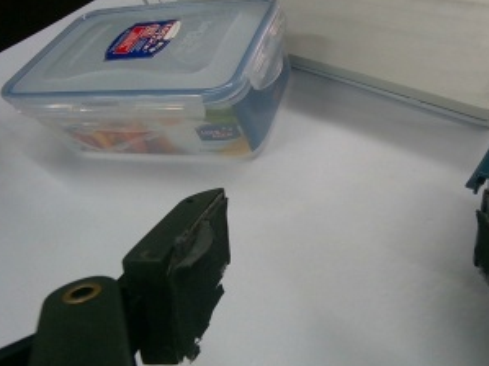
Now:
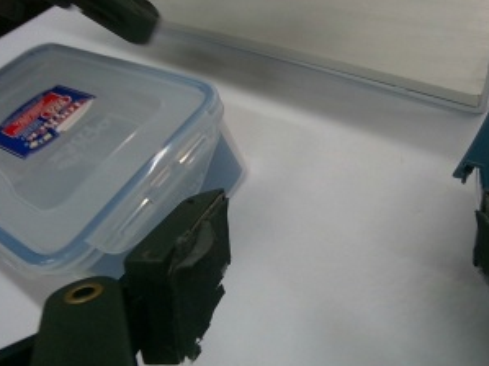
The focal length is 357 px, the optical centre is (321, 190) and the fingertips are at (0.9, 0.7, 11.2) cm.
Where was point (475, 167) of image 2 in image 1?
[487, 178]
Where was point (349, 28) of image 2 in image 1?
[365, 40]
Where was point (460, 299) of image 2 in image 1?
[468, 306]
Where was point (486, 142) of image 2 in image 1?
out of view
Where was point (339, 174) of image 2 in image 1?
[352, 180]
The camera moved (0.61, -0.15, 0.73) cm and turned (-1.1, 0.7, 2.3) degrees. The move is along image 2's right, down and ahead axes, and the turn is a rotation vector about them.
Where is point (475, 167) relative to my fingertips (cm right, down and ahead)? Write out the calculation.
Same point in image 1: (487, 178)
Lens distortion: small
With the camera's turn undone = (487, 178) rotated by (1.1, -0.7, -2.3) degrees = (481, 165)
Shift in x = 481 - 475 = 6 px, too small to triangulate
Depth: about 14.1 cm
Right of the camera = (x - centre x) * depth / focal length = (475 - 321) * 14.1 / 357 = 6.1 cm
Down from the camera = (y - centre y) * depth / focal length = (167 - 190) * 14.1 / 357 = -0.9 cm
From the fingertips = (right, down, depth) - fingertips = (6.1, -0.9, 14.1) - (0.9, 0.7, 11.2) = (5.2, -1.6, 2.9) cm
Between the fingers? no
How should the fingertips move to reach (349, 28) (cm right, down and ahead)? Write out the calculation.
Same point in image 1: (365, 40)
Lens distortion: small
With the camera's turn undone = (365, 40) rotated by (1.1, -0.7, -2.3) degrees = (355, 31)
Shift in x = 355 - 349 = 6 px, too small to triangulate
Depth: about 29.9 cm
Right of the camera = (x - centre x) * depth / focal length = (349 - 321) * 29.9 / 357 = 2.3 cm
Down from the camera = (y - centre y) * depth / focal length = (28 - 190) * 29.9 / 357 = -13.6 cm
From the fingertips = (right, down, depth) - fingertips = (2.3, -13.6, 29.9) - (0.9, 0.7, 11.2) = (1.4, -14.3, 18.7) cm
Between the fingers? no
